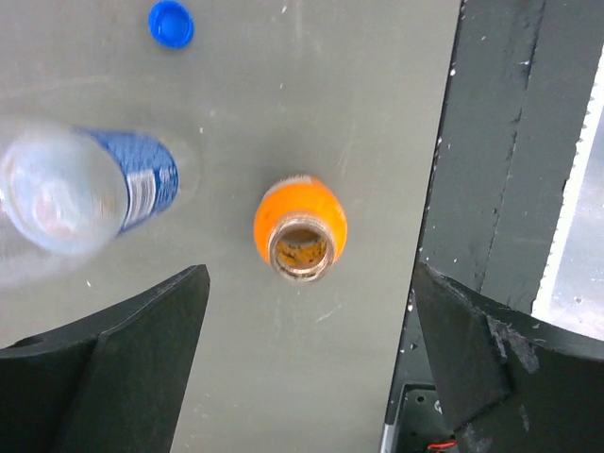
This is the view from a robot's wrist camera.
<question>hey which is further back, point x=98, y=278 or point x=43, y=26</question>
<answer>Point x=98, y=278.</answer>
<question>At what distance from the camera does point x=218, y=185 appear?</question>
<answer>30.6 cm.</answer>
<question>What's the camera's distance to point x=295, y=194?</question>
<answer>22.4 cm.</answer>
